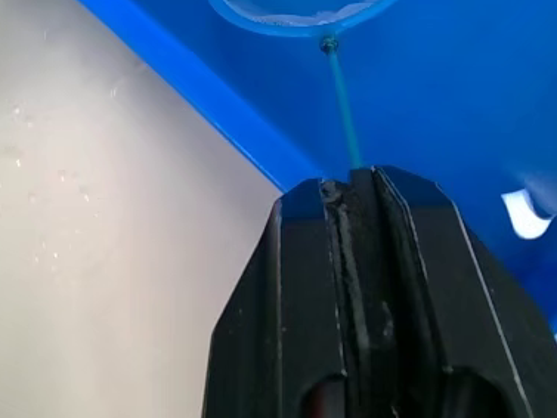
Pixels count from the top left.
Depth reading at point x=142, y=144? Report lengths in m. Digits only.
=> 0.246
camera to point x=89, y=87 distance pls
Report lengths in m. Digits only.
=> 0.259
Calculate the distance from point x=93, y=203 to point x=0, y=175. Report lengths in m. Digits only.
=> 0.048
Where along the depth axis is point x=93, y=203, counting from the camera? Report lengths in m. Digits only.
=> 0.246
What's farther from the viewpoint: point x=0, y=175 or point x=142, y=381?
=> point x=0, y=175
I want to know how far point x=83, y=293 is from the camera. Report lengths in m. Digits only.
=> 0.239
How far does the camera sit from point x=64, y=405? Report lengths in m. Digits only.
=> 0.231
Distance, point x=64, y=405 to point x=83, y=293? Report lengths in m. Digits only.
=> 0.042
